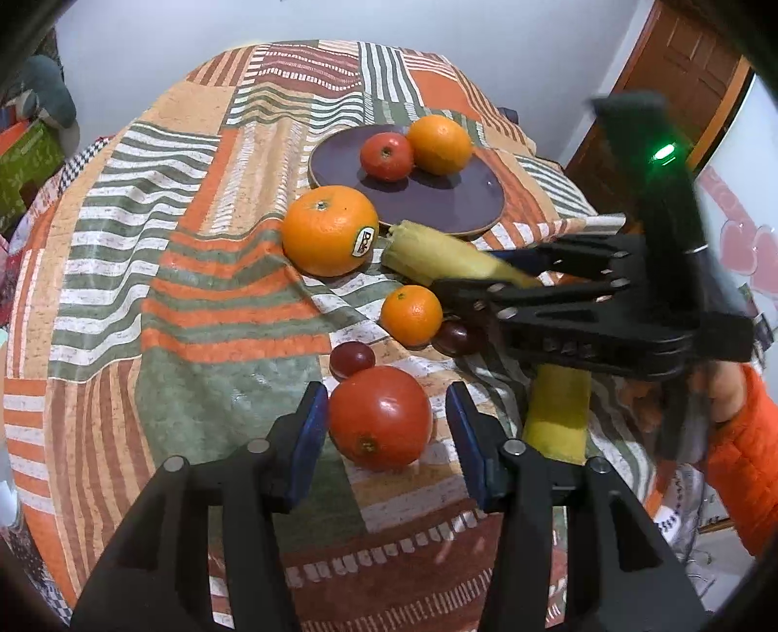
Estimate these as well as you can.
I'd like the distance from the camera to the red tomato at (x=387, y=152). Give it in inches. About 9.2 in from the camera.
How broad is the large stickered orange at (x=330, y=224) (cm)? Somewhere near 6.0 cm.
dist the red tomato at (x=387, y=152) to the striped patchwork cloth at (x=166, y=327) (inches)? Somewhere around 8.6 in.
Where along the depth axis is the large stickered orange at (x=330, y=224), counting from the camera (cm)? Somewhere near 16.7 cm.
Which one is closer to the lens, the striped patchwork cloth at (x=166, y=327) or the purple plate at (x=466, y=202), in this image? The striped patchwork cloth, it seems.
